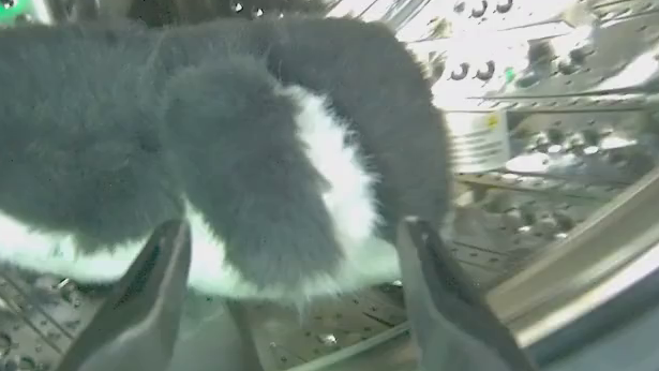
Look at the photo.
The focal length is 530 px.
From the viewpoint of this photo, pixel (544, 277) is 14 centimeters away.
Along the camera's viewing axis, pixel (601, 357) is 12 centimeters out.
Pixel (643, 342) sits 12 centimeters from the camera.
Measured in 3D, the distance from pixel (643, 342) to pixel (601, 357) is 1 centimeter.
